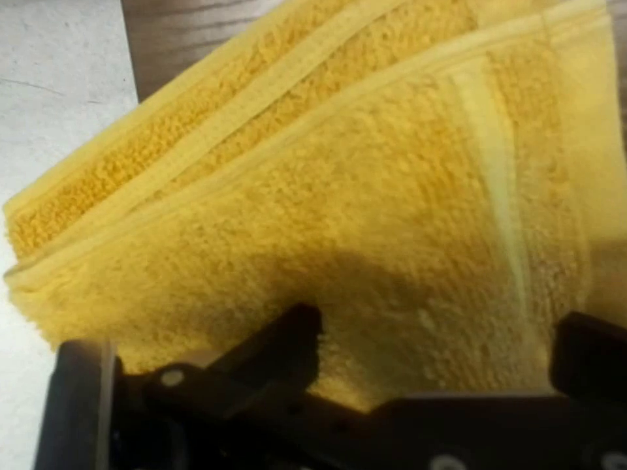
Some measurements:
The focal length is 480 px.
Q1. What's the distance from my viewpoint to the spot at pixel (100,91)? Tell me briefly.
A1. It's 790mm away.

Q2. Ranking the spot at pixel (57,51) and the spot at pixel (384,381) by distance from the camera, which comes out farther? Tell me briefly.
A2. The spot at pixel (57,51) is the more distant one.

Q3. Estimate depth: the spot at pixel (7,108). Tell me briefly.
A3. That's 813mm.

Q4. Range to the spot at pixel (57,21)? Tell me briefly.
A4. 778mm from the camera.

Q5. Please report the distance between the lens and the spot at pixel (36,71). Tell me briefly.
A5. It's 794mm away.

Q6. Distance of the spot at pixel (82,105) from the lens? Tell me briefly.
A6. It's roughly 800mm from the lens.

